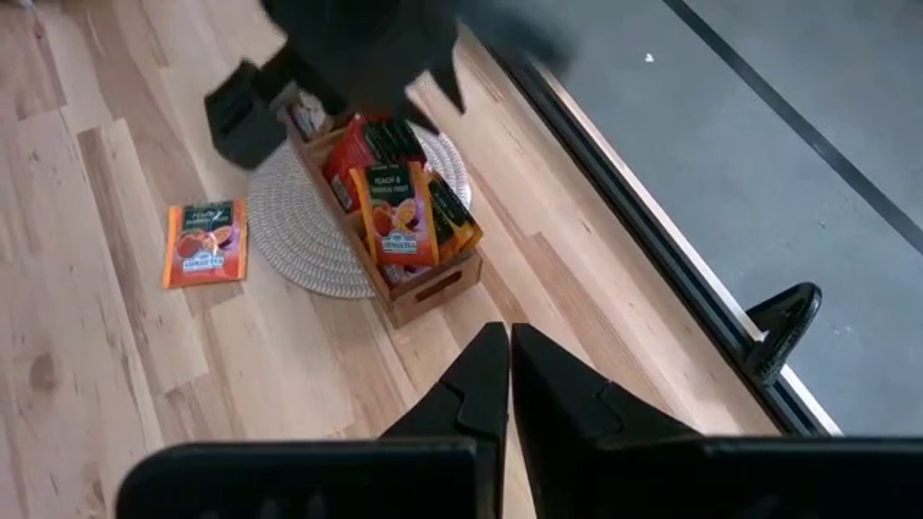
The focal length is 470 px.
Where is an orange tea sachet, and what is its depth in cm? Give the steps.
Pixel: (206, 231)
Edges: (168, 243), (245, 243)
Apparent span = 245 - 168 = 77 px
Actual span ~ 6.6 cm
Depth = focal length * actual span / apparent span = 470 * 6.6 / 77 = 40.3 cm
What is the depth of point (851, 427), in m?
1.171
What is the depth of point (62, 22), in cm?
49.6
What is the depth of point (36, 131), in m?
0.439
